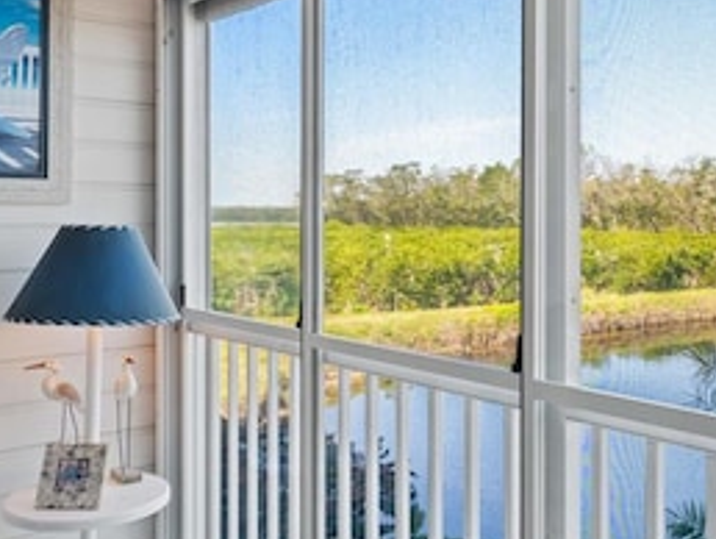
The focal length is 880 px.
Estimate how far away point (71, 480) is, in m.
2.664
